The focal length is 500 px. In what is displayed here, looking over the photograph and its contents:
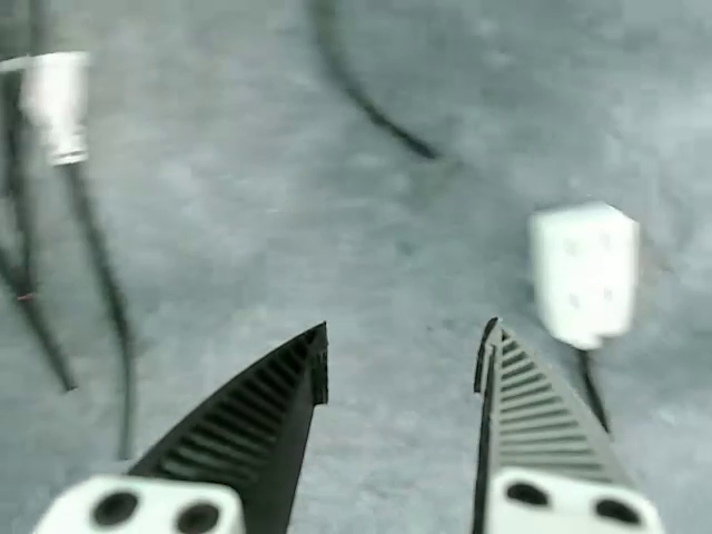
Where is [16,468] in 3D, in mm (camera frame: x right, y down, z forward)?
(-171, 102, 253)

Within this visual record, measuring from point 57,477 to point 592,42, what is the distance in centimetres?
30.4

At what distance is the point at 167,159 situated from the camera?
19.4 cm

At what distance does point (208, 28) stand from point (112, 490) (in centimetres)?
15.8

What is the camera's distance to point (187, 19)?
0.178 m

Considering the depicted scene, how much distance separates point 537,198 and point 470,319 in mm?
56

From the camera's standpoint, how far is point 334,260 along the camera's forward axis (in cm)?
20.3

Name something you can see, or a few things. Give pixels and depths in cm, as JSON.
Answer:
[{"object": "blurred white plug", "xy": [56, 106], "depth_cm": 18.4}]

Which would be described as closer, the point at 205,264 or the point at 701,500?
the point at 205,264

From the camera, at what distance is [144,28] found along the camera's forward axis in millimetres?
180

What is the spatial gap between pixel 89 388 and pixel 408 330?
0.149 m

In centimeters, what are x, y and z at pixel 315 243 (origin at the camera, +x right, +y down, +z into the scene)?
(-1.6, -1.0, 20.1)

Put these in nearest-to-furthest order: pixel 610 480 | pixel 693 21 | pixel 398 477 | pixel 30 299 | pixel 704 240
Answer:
pixel 610 480
pixel 693 21
pixel 704 240
pixel 30 299
pixel 398 477

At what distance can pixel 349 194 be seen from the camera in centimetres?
19.3

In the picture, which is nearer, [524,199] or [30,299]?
[524,199]

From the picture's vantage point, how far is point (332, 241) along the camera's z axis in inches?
7.89

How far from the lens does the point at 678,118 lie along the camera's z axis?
0.581ft

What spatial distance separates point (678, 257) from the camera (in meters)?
0.195
